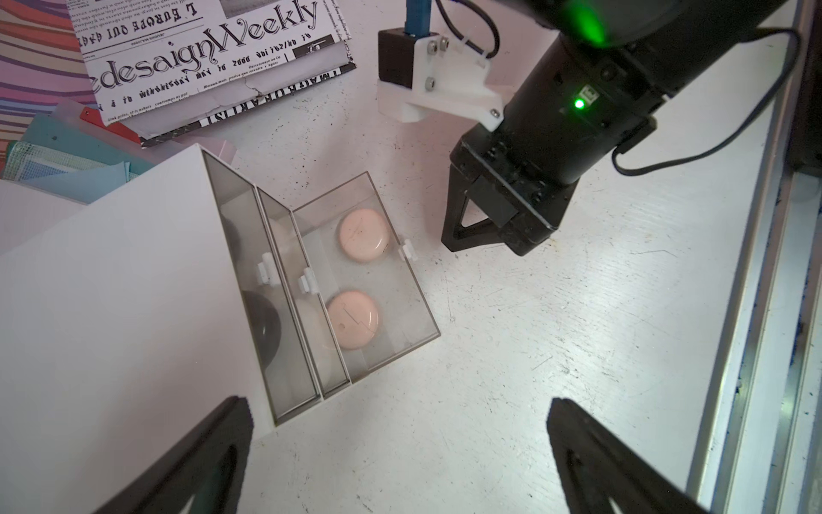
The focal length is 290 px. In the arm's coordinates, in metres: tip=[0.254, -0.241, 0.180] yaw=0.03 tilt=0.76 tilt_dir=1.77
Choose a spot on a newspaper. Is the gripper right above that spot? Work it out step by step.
Newspaper: pixel (209, 66)
Spot straight below the gripper: (441, 366)
Gap right in the picture ≈ -0.222 m
Gap up in the picture ≈ 0.272 m
Picture right, in the arm's axes = (cos(yaw), sin(yaw)) = (cos(0.03), sin(0.03)) = (1.000, 0.030)
Picture up, in the arm's axes = (-sin(yaw), cos(yaw)) = (-0.030, 1.000)
Move = gap right * picture right + gap up * picture up = -0.222 * (1.000, 0.030) + 0.272 * (-0.030, 1.000) = (-0.230, 0.265) m
Target = tip + move = (0.254, -0.241) + (-0.230, 0.265) = (0.024, 0.024) m
Length of the move = sqrt((-0.230)^2 + 0.265^2) = 0.351 m
Lined up (within 0.02 m)? 0.351 >= 0.02, so no
